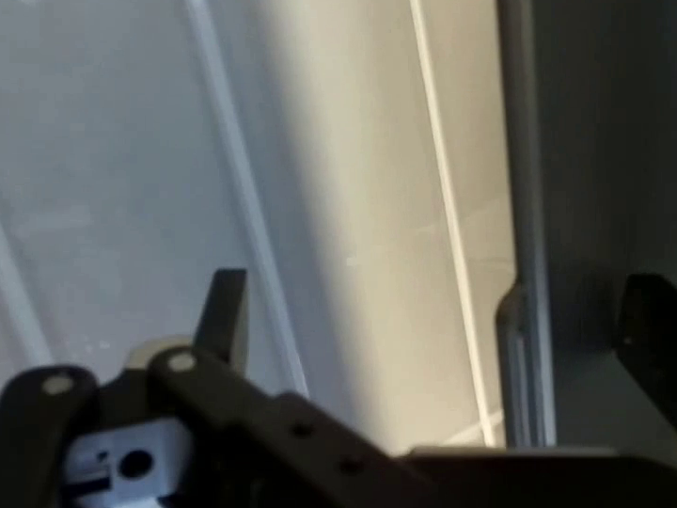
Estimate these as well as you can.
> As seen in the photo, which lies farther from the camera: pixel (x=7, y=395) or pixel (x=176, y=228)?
pixel (x=176, y=228)
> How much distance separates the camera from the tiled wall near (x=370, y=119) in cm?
32.4 centimeters
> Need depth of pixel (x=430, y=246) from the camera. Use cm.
36.0 centimeters
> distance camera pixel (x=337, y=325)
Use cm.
34.3 centimeters
